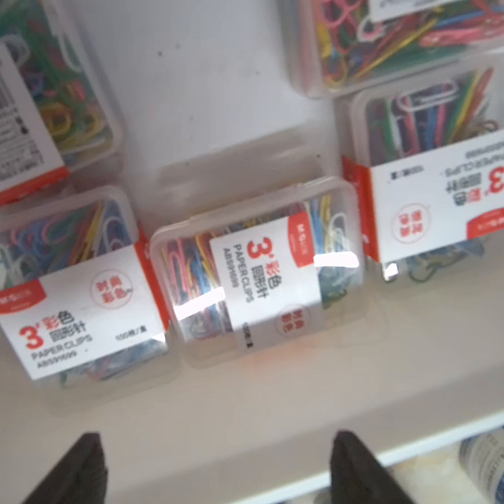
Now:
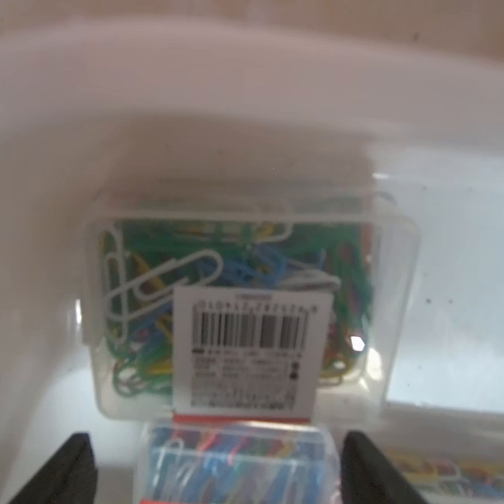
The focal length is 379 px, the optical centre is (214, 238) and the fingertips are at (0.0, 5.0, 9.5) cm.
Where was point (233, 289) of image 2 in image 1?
out of view
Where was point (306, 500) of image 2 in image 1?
[112, 242]
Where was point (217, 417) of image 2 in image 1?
out of view
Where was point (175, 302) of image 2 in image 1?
out of view
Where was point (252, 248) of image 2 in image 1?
out of view
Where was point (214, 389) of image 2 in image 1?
out of view
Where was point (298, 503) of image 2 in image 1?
[108, 248]
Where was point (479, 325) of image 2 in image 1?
[215, 57]
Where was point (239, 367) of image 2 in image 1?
out of view
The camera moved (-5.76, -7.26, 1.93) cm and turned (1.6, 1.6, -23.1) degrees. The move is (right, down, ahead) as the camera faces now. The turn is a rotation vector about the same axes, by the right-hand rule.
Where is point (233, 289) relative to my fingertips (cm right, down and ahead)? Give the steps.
Same point in image 1: out of view, so can't triangulate
Estimated depth ≈ 8.0 cm
Right of the camera = (x - centre x) · depth / focal length = (233 - 214) · 8.0 / 379 = 0.4 cm
Down from the camera = (y - centre y) · depth / focal length = (289 - 238) · 8.0 / 379 = 1.1 cm
Offset = (right, down, depth) - fingertips = (0.4, 1.1, 8.0) - (0.0, 5.0, 9.5) = (0.4, -3.9, -1.5) cm
Between the fingers? no
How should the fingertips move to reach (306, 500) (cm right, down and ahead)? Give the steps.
Same point in image 1: (112, 242)
Lens distortion: small
Without the rotation = (112, 242) rotated by (-1.6, -1.6, 23.1) degrees = (105, 210)
Disparity in y = 210 - 500 = -290 px
Pixels from centre = 210 - 238 = -28 px
Depth = (focal length · move down - pixels from centre · move ahead) / disparity = (379 · (-7.26) - (-28) · 1.93) / (-290) = (-2751.54 - (-54.04)) / (-290) = -2697.5 / (-290) = 9.3 cm
Right of the camera ≈ 2.3 cm
Down from the camera ≈ 6.0 cm
Offset = (right, down, depth) - fingertips = (2.3, 6.0, 9.3) - (0.0, 5.0, 9.5) = (2.3, 1.0, -0.2) cm
Between the fingers? maybe
